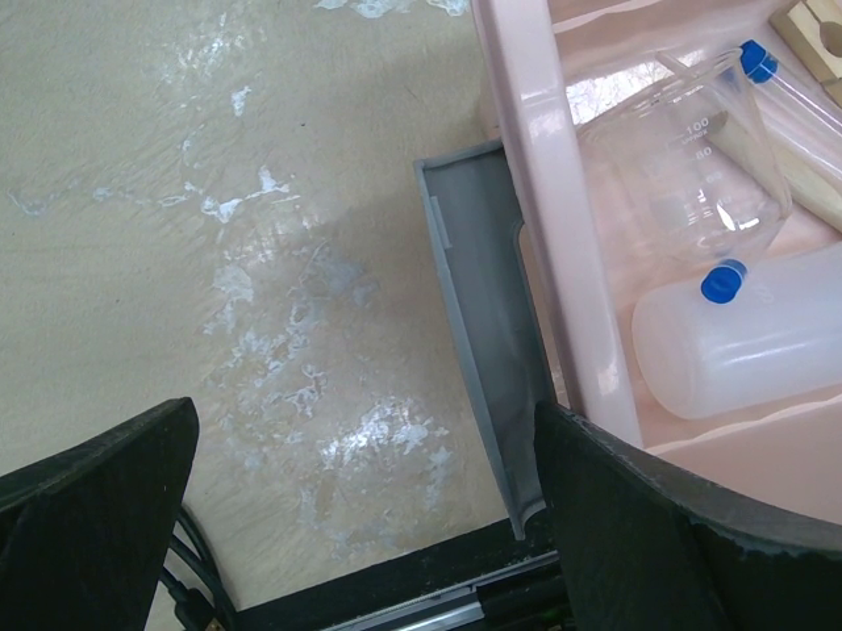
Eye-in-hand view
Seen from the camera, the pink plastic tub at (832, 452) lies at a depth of 0.216 metres.
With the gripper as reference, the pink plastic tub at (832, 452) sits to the right.
